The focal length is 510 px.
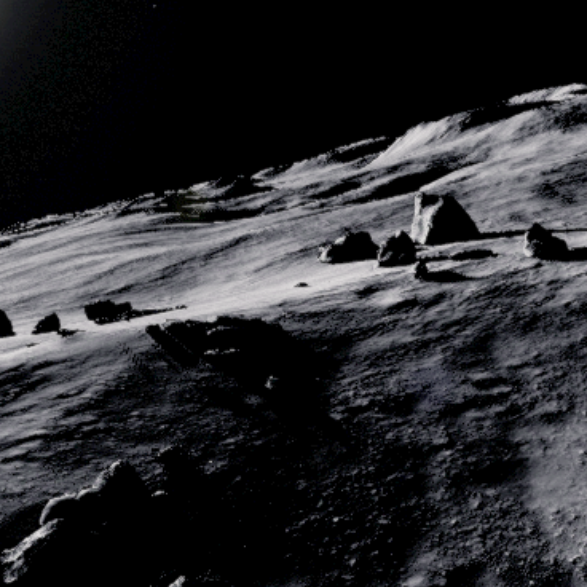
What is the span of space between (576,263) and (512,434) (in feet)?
39.3

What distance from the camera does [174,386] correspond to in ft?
43.8

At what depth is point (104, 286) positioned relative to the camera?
2665 inches

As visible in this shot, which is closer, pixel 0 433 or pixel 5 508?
pixel 5 508

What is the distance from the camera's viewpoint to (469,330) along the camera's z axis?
49.0 feet

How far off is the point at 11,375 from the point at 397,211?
61.9m

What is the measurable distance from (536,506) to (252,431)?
555 cm

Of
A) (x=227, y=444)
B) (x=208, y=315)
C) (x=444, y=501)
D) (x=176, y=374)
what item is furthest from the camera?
(x=208, y=315)

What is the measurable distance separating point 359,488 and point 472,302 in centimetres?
989

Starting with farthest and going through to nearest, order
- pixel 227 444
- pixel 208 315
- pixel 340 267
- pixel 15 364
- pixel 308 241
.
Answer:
pixel 308 241 → pixel 340 267 → pixel 208 315 → pixel 15 364 → pixel 227 444

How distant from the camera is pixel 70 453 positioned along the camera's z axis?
419 inches

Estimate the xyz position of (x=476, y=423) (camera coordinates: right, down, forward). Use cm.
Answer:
(377, 267, 1057)

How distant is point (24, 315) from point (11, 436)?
2115 inches

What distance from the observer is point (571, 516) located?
7.98 meters

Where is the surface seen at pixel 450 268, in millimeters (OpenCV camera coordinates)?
(7065, -1128, 22882)

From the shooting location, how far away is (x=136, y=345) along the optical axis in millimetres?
16341

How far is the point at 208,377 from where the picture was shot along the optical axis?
13814mm

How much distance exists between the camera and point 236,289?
4863cm

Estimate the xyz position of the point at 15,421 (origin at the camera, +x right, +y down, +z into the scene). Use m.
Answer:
(-6.69, 3.08, 12.36)

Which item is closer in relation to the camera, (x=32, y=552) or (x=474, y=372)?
(x=32, y=552)

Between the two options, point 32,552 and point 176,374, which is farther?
point 176,374

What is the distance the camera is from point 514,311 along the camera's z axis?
15.7m

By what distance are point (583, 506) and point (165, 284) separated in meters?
57.1
